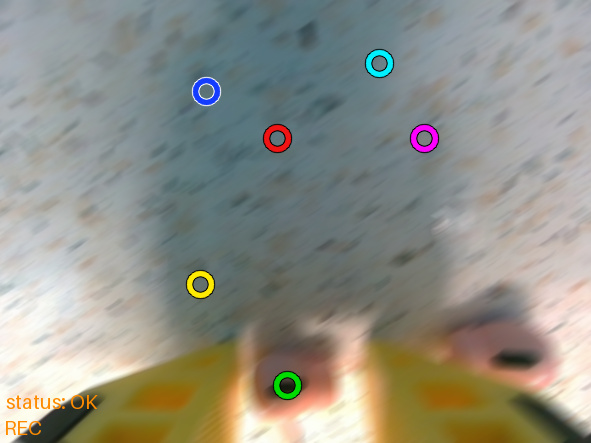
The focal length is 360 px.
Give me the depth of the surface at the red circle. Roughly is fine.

Depth: 3 inches.

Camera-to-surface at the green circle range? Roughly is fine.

Somewhere near 3 inches.

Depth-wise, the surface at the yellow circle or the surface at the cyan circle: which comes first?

The surface at the cyan circle, by the look of it.

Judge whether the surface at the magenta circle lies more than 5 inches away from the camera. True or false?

false

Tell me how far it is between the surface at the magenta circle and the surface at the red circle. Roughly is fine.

Somewhere around 1 inch.

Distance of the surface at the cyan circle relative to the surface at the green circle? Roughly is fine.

They're about 3 inches apart.

